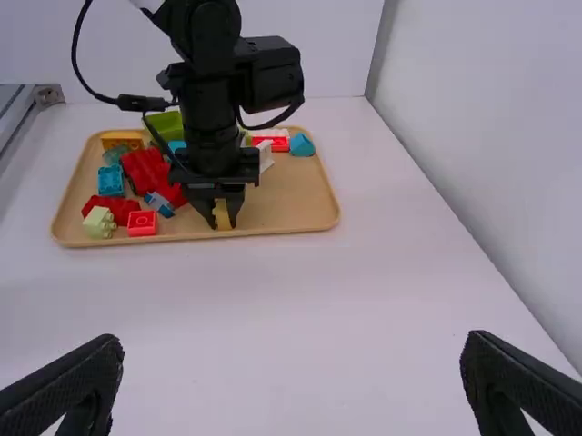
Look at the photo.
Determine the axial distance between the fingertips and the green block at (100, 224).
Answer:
I'd say 31.4 cm.
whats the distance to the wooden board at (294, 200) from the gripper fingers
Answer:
44.3 cm.
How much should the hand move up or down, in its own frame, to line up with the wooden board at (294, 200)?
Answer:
You'd move 13.0 cm down.
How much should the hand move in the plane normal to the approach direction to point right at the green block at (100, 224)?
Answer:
Move 23.4 cm to the left and 11.8 cm down.
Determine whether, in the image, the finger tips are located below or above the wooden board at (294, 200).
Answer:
The finger tips appear below the wooden board at (294, 200) in the image.
